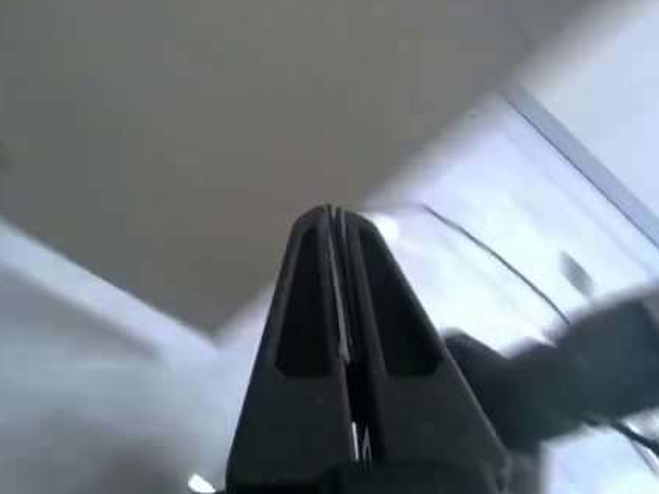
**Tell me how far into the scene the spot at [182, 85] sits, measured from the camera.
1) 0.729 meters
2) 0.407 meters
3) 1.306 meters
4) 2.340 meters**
2) 0.407 meters

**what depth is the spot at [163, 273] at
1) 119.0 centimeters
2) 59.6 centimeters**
2) 59.6 centimeters

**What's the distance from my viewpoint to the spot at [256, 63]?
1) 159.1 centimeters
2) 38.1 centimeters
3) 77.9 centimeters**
2) 38.1 centimeters

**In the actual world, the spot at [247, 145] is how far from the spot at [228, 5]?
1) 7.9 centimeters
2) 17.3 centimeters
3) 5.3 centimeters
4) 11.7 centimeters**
4) 11.7 centimeters

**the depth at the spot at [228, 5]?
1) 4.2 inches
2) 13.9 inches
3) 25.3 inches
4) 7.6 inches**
2) 13.9 inches

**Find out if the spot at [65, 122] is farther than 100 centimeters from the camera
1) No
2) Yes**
1) No

